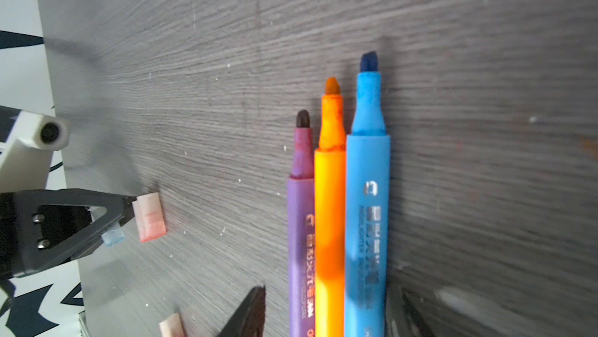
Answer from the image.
Taken left-right from the claw, the purple pen at pixel (x=301, y=185) is located 10 mm to the left.
Taken left-right from the claw, the orange pen at pixel (x=331, y=146) is located 3 mm to the right.
Lining the jaws up with the blue pen at pixel (x=369, y=141) requires a translation of 15 mm to the right and 53 mm up.
Measured from the camera, the purple pen at pixel (x=301, y=185) is 105 mm away.
As far as I can tell, the blue pen at pixel (x=369, y=141) is 84 mm from the camera.
